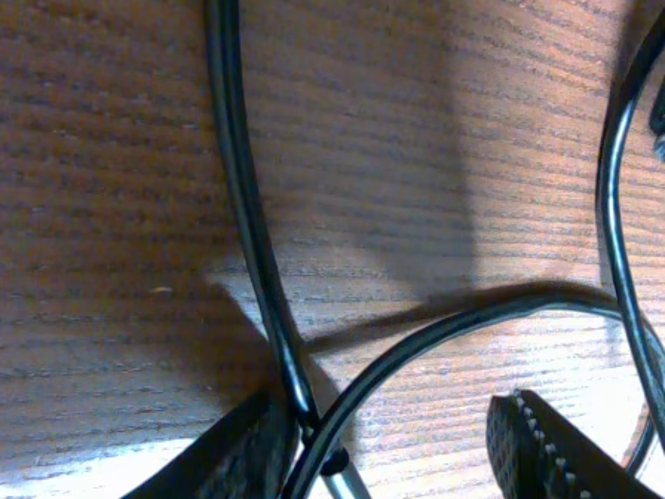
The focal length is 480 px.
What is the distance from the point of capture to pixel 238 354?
0.09 meters

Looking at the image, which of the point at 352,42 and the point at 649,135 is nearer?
the point at 352,42

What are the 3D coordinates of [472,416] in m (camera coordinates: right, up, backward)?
(0.037, -0.044, -0.125)

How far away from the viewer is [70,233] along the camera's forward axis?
0.07m

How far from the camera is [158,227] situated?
79mm

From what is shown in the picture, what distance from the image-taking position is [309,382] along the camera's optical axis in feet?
0.32

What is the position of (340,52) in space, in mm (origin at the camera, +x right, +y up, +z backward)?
(1, 32, -78)

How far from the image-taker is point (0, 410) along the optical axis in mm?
81

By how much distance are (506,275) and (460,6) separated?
5.9cm

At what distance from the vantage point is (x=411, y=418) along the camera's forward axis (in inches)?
4.58

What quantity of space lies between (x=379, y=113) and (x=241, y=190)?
27 millimetres

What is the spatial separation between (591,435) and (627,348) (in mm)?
34

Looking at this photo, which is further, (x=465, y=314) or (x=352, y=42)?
(x=465, y=314)

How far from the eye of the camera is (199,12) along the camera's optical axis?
69mm

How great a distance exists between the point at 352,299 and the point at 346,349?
0.01m

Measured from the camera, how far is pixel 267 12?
0.07 metres

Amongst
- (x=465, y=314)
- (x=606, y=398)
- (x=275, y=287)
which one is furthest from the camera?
(x=606, y=398)

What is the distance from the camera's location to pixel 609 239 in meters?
0.12

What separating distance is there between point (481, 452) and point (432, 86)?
6.5 centimetres

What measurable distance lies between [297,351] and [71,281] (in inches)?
1.55

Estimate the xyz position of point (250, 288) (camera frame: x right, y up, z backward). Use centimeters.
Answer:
(-1.4, -0.7, -8.8)

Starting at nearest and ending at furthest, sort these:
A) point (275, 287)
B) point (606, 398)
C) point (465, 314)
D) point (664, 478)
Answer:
1. point (275, 287)
2. point (465, 314)
3. point (606, 398)
4. point (664, 478)

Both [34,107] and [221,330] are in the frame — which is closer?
[34,107]
